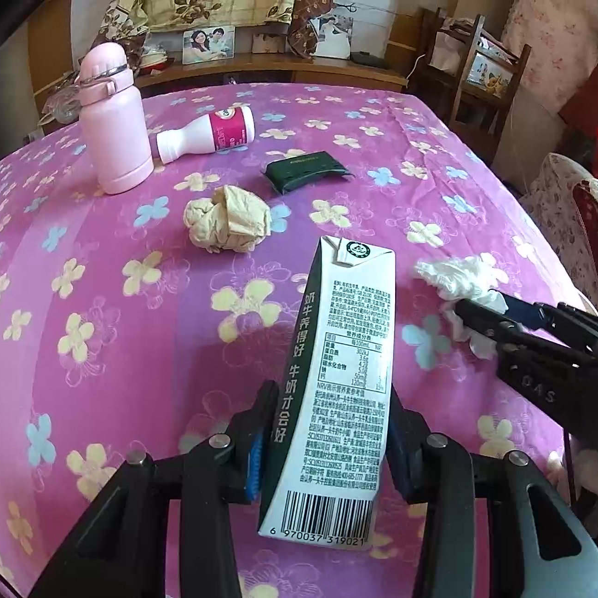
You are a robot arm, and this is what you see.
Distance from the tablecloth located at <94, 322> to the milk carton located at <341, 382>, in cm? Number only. 18.1
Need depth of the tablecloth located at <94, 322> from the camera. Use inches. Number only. 6.0
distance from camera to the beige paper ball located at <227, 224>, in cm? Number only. 17.2
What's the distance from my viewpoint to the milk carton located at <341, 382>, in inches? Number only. 3.4
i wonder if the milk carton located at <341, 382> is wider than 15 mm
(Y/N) Y
